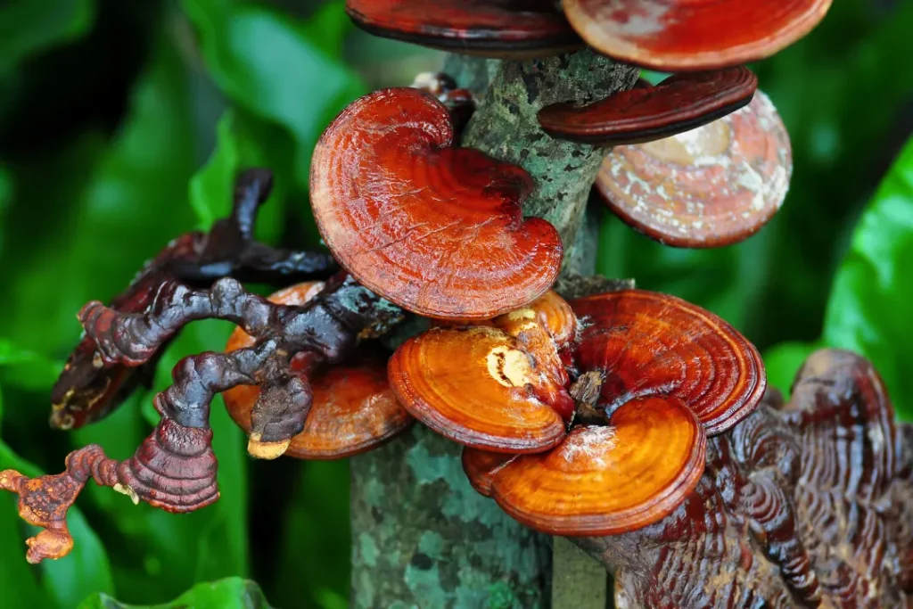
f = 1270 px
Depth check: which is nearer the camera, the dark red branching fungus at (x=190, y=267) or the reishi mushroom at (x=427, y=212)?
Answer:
the reishi mushroom
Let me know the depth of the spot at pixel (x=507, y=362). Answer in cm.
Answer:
48.6 centimeters
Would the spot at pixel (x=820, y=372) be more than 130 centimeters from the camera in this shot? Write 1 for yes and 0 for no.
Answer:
0
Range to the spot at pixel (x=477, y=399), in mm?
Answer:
466 millimeters
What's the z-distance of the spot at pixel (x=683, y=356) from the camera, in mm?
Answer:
502 millimeters
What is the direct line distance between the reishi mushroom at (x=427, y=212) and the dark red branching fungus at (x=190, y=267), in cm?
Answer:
14.9 centimeters
